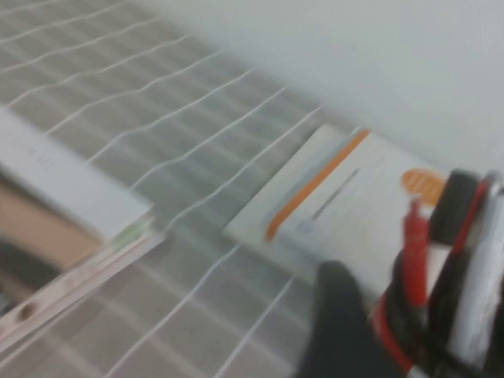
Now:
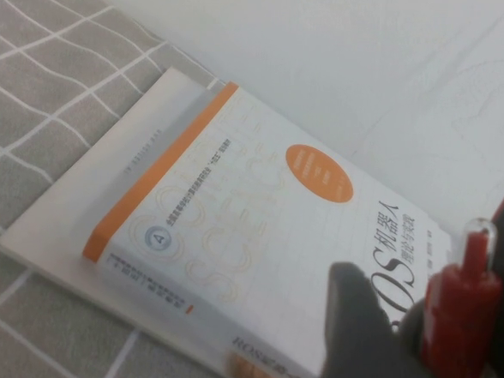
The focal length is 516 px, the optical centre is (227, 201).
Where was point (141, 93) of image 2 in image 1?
[301, 143]
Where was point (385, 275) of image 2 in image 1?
hidden
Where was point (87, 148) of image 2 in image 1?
[268, 179]
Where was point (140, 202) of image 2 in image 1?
[295, 208]
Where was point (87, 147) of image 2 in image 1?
[269, 178]
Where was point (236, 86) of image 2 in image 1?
[368, 132]
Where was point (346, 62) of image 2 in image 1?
[458, 104]
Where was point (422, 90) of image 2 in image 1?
out of view
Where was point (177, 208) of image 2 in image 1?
[318, 211]
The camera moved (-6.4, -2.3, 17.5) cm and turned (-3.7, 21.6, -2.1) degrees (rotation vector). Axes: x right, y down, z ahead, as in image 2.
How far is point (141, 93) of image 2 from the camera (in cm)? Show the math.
Same point in image 1: (301, 143)
Lens distortion: small
Corrected for the turn = (301, 143) rotated by (3.7, -21.6, 2.1) degrees = (106, 106)
Parallax in x = 106 - 141 = -35 px
Pixels from centre = 106 - 227 = -121 px
Depth = (focal length · move right - pixels from centre · move ahead) / parallax = (516 · (-6.4) - (-121) · 17.5) / (-35) = (-3302.4 - (-2117.5)) / (-35) = -1184.9 / (-35) = 33.9 cm
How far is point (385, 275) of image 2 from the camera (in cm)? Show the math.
Same point in image 1: hidden, so can't triangulate
Depth ≈ 29.8 cm
